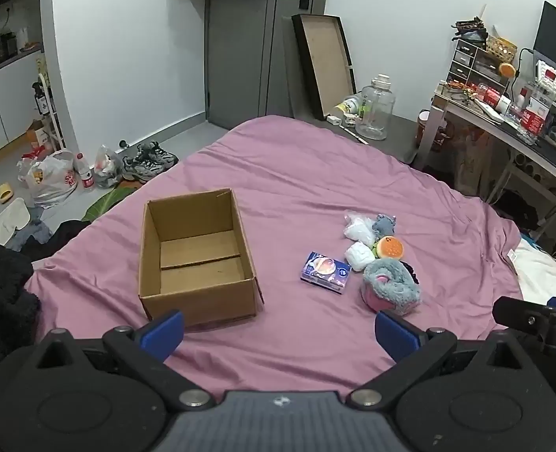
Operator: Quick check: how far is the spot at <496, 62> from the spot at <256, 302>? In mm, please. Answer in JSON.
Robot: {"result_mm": 1050}
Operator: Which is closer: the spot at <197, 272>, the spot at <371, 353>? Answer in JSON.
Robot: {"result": "spot at <371, 353>"}
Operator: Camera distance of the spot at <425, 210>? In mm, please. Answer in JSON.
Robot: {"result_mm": 619}
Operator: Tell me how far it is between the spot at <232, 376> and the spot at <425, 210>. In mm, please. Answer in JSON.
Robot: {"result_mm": 540}
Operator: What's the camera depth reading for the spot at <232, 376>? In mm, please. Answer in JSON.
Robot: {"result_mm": 337}
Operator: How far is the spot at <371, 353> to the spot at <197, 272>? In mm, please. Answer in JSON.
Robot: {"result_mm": 301}
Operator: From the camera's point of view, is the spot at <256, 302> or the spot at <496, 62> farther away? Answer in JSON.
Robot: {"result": "spot at <496, 62>"}
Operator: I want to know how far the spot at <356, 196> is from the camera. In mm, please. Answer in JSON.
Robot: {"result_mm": 639}
